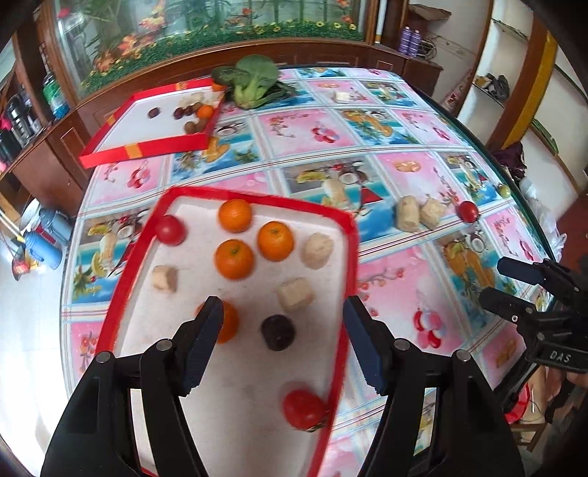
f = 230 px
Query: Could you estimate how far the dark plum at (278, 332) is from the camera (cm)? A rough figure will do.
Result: It's about 16cm away.
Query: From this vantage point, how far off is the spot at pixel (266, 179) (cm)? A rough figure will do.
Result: 27cm from the camera.
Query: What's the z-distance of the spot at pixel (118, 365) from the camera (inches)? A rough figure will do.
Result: About 2in from the camera.
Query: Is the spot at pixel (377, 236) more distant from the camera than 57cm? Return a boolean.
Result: False
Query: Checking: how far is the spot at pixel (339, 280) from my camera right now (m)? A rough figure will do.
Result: About 0.20m.
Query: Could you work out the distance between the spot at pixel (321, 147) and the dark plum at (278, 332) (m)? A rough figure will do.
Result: The distance is about 0.25m.
